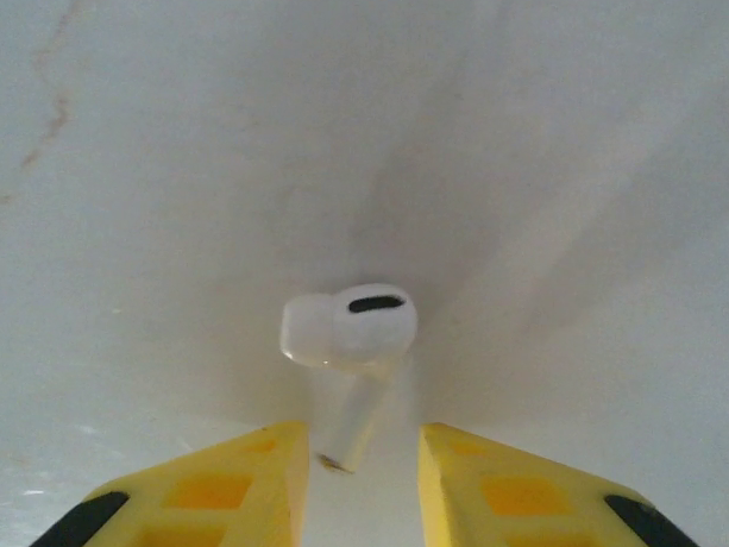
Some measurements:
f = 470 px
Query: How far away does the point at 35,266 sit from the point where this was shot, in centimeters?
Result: 8.2 centimeters
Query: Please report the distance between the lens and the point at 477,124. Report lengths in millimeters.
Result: 72 millimeters
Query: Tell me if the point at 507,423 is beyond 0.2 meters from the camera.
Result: No
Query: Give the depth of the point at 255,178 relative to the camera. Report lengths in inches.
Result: 3.0 inches
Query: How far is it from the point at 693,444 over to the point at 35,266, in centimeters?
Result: 13.6 centimeters
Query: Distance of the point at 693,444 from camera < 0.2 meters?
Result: Yes
